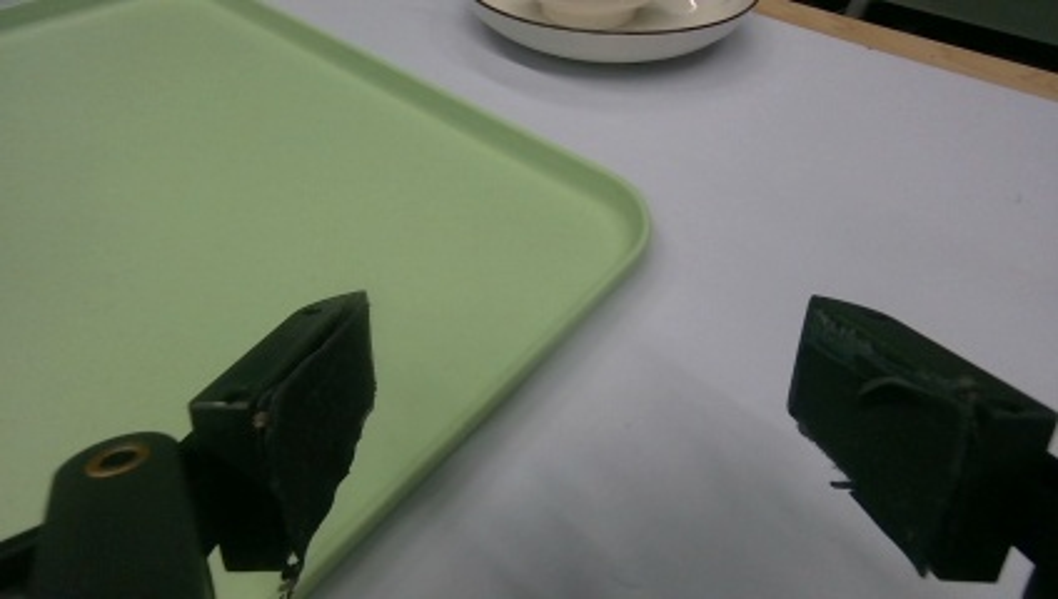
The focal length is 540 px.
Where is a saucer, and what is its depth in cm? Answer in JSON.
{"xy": [637, 43], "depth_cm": 27.6}
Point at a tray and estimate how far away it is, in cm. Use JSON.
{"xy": [243, 175], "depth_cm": 23.1}
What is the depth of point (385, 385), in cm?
16.7
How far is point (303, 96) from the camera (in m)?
0.27
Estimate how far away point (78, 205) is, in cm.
21.6
